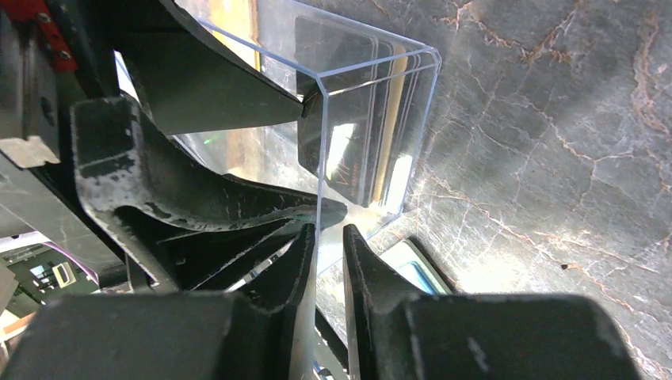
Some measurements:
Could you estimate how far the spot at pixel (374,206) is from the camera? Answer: Somewhere near 190 mm.
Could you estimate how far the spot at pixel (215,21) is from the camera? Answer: Somewhere near 247 mm.
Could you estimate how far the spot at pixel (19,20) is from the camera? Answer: Somewhere near 72 mm.
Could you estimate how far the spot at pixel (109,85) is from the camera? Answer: Somewhere near 99 mm.
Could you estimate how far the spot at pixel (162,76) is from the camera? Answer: Somewhere near 138 mm.
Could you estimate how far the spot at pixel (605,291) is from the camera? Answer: Somewhere near 123 mm.
